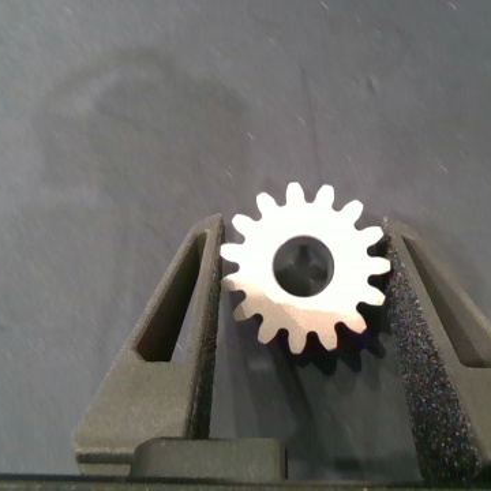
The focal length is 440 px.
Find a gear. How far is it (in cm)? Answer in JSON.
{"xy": [307, 265], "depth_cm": 13.2}
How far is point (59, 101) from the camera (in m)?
0.145
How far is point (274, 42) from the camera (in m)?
0.143
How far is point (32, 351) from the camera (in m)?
0.137
